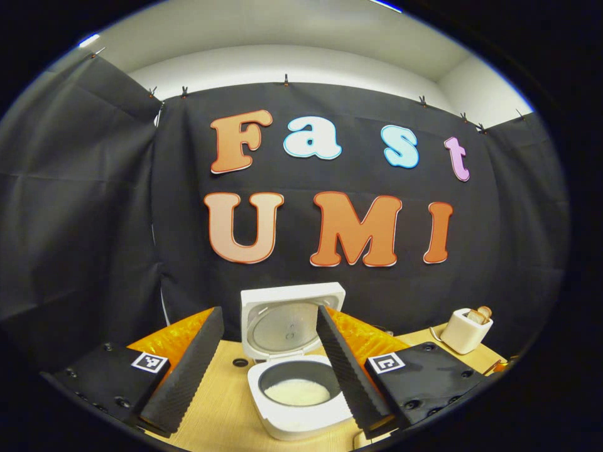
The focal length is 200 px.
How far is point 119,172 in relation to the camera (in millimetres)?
532

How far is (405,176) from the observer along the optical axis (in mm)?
770

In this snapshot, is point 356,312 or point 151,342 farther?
point 356,312

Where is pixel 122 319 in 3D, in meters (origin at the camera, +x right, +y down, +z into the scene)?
(-0.673, 0.426, 0.462)

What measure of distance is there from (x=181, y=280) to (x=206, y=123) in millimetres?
861

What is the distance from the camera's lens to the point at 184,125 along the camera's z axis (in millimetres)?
765

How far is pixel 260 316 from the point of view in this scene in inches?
14.26

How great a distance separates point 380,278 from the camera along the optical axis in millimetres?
767

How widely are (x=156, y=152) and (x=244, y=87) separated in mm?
591

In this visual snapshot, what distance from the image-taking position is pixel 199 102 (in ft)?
2.488

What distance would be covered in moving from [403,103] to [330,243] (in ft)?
3.090

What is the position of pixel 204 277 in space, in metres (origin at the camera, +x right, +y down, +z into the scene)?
(-0.435, 0.271, 0.809)

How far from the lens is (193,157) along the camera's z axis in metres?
0.772

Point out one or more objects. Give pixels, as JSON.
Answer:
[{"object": "wooden table", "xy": [219, 408]}, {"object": "white toaster", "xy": [464, 331]}, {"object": "white rice cooker", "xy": [298, 402]}]

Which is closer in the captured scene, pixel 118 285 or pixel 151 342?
pixel 151 342

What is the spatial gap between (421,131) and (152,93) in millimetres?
1453

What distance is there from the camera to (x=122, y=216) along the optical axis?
55.7 centimetres
